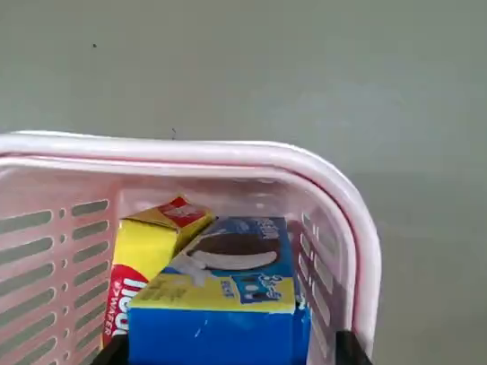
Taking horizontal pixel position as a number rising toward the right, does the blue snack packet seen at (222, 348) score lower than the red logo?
No
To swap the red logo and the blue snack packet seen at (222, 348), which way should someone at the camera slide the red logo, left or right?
Right
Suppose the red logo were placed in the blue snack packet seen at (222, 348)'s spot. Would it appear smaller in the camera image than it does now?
No
